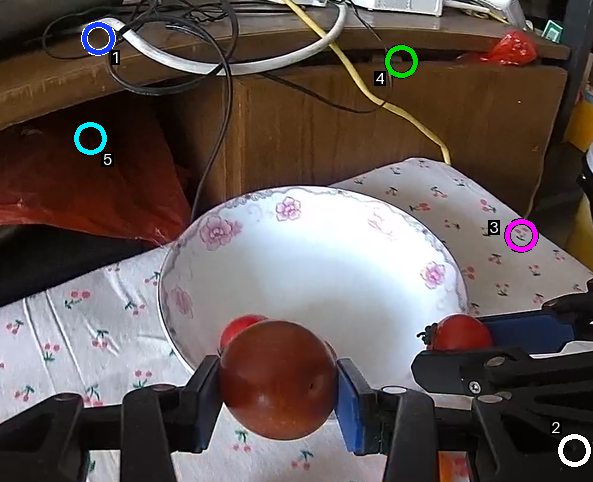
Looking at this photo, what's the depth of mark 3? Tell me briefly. Mark 3 sits about 33.9 cm away.
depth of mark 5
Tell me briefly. Close to 37.6 cm.
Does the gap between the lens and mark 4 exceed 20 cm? Yes
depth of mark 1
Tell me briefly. Looks like 27.6 cm.
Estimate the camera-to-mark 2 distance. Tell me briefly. 6.4 cm.
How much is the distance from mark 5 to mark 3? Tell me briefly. I get 39.5 cm.
